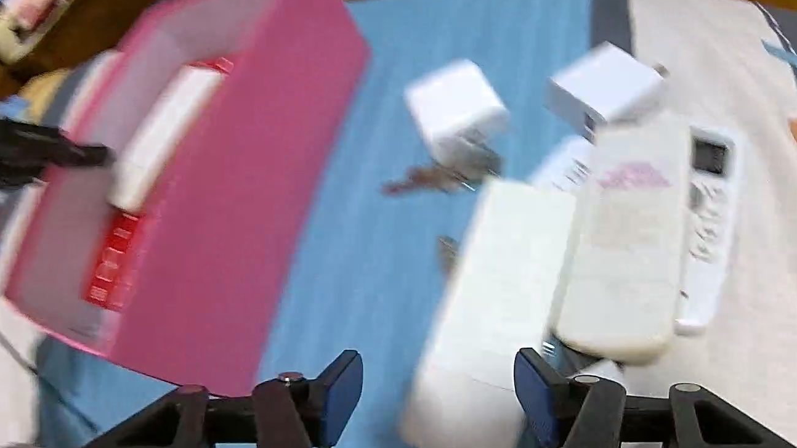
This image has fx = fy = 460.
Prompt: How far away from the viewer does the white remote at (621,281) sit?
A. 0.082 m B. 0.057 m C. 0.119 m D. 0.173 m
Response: D. 0.173 m

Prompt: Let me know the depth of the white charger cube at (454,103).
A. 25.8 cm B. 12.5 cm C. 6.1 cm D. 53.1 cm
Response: A. 25.8 cm

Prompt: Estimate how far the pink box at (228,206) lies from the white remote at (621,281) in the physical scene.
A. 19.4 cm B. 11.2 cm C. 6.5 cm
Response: A. 19.4 cm

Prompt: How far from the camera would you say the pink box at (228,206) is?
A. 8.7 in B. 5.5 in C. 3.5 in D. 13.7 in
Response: A. 8.7 in

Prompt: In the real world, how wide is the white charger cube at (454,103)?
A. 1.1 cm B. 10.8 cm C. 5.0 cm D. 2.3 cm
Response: C. 5.0 cm

